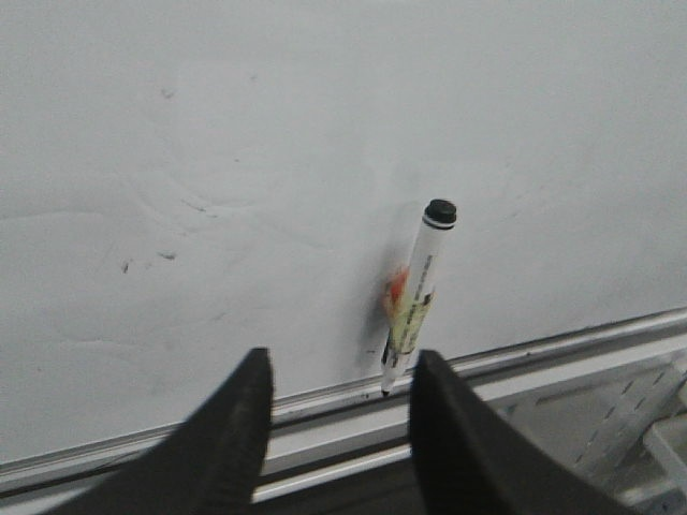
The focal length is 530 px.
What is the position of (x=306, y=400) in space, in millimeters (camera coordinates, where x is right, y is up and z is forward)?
(-23, -98, 317)

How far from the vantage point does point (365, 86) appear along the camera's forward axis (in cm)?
20.5

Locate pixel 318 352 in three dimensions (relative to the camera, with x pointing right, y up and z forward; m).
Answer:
(-0.014, -0.065, 0.296)

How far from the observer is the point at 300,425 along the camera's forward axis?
0.341 m

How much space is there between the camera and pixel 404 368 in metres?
0.288

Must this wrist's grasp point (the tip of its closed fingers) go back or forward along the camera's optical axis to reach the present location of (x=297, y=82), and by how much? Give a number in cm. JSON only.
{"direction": "forward", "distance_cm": 7.8}

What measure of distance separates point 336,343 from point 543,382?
0.658ft

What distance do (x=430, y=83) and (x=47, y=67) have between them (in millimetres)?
136

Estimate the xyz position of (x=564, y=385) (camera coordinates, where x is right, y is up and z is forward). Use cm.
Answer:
(17.5, -11.9, 42.6)

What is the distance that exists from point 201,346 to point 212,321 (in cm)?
1.7

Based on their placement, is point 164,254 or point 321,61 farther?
point 164,254

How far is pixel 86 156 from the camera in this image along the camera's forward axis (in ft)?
0.603

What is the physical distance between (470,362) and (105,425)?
223mm

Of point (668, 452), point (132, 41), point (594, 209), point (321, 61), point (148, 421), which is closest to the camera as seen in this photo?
point (132, 41)

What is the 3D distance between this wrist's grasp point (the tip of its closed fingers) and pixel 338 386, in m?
0.214

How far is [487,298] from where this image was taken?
1.050 feet

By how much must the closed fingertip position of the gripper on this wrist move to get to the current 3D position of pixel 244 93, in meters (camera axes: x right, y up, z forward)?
(-0.035, 0.084, 0.074)

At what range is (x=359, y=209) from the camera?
242 millimetres

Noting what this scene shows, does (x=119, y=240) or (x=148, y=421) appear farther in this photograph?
(x=148, y=421)

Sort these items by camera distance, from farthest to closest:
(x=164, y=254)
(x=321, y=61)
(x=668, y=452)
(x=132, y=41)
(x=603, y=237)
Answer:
1. (x=668, y=452)
2. (x=603, y=237)
3. (x=164, y=254)
4. (x=321, y=61)
5. (x=132, y=41)

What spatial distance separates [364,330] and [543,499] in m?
0.236

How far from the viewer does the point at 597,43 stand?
233 millimetres

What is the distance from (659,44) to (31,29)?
0.256 metres

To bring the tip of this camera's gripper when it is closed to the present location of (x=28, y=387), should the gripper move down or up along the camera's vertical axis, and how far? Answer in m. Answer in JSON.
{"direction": "down", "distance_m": 0.034}

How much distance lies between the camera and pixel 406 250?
27.0cm

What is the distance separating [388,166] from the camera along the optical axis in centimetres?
23.3

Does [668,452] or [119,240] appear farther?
[668,452]
